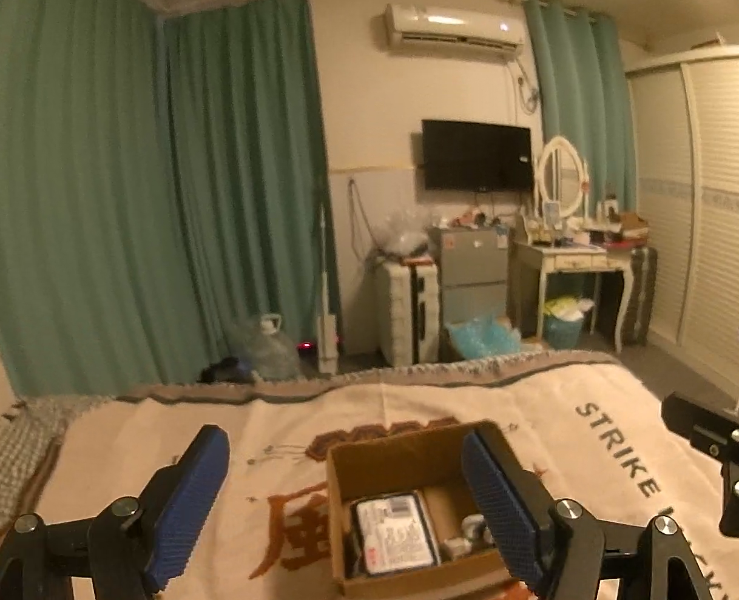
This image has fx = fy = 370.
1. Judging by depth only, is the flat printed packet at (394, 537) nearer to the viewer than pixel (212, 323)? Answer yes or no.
yes
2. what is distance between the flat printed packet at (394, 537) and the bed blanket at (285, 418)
1.1 ft
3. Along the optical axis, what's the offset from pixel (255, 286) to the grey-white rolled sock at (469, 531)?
-6.2 ft
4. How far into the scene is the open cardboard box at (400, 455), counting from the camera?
1.4 ft
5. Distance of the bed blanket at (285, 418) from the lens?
2.0 ft
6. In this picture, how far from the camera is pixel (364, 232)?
7.3 ft
